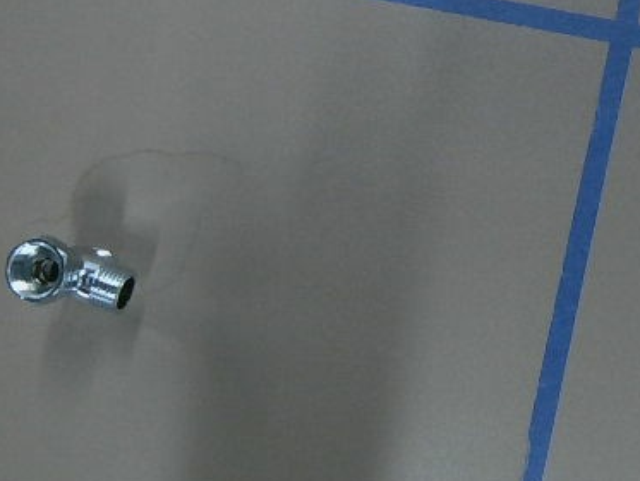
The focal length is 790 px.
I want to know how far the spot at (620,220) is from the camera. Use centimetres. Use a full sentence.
In this image, the depth of the spot at (620,220) is roughly 33.8 centimetres.

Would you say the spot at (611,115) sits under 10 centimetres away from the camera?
nope

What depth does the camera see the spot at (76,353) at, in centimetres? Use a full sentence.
The spot at (76,353) is at a depth of 37.3 centimetres.

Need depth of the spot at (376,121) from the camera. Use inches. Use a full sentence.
The spot at (376,121) appears at a camera distance of 13.9 inches.

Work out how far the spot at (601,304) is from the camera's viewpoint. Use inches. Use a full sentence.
Seen from the camera, the spot at (601,304) lies at a depth of 13.3 inches.

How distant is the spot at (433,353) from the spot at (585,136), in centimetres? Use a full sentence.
A string stretched from the spot at (585,136) to the spot at (433,353) would measure 11.7 centimetres.

